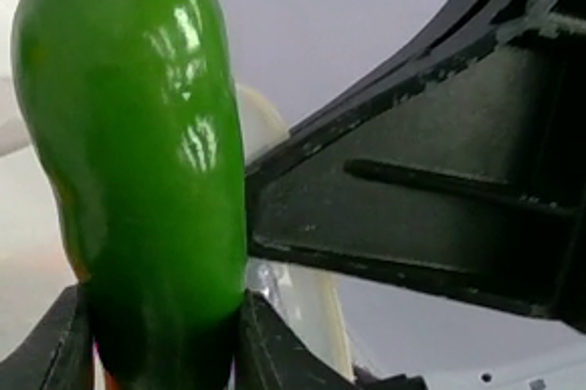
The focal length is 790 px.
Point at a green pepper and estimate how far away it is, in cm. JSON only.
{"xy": [132, 166], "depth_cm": 10.8}
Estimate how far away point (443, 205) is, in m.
0.17
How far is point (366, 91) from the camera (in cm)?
17.2
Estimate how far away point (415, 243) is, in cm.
17.6
